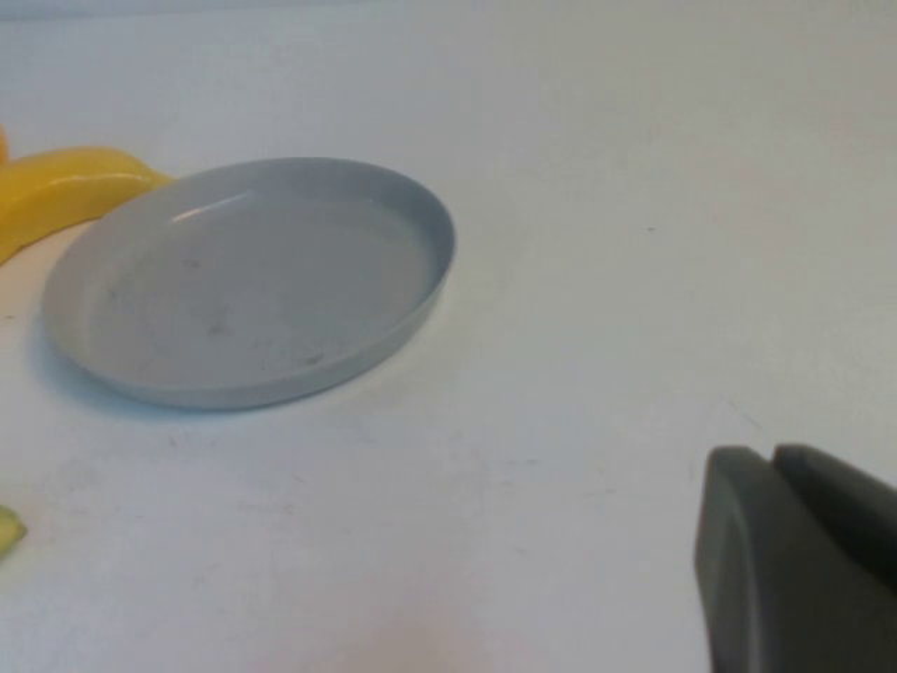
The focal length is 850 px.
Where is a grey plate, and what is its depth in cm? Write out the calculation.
Position in the image: (254, 283)
Edges: (50, 335), (453, 234)
Apparent size = √((453 - 50)² + (335 - 234)²) = 415 px
Physical size ≈ 19.2 cm
Distance = focal length × physical size / apparent size = 850 × 19.2 / 415 = 39.3 cm
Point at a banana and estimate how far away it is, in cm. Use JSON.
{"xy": [53, 189], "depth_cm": 46.1}
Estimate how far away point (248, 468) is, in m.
0.326
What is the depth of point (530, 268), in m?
0.422
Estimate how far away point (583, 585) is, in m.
0.277
